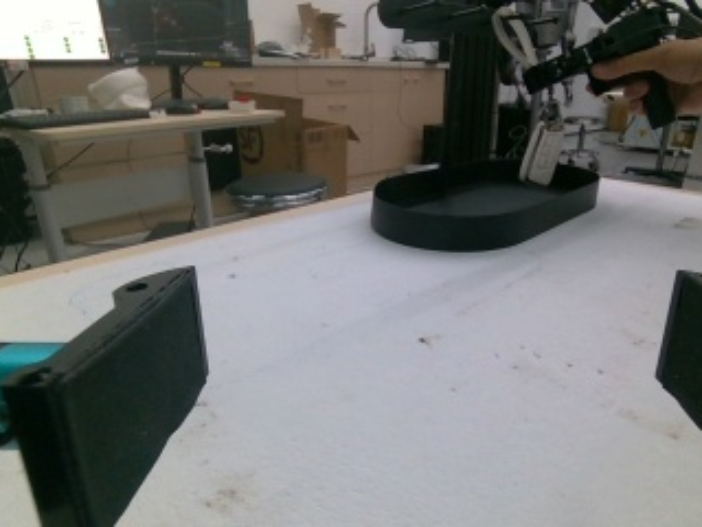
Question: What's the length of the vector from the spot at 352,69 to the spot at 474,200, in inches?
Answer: Approx. 108.1 inches

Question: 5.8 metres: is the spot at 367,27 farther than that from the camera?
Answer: No

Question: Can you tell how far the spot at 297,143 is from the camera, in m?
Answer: Approx. 2.244 metres

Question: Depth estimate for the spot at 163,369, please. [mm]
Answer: Approx. 79 millimetres

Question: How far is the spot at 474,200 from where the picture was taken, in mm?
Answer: Approx. 526 millimetres

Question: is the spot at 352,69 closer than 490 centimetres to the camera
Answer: Yes

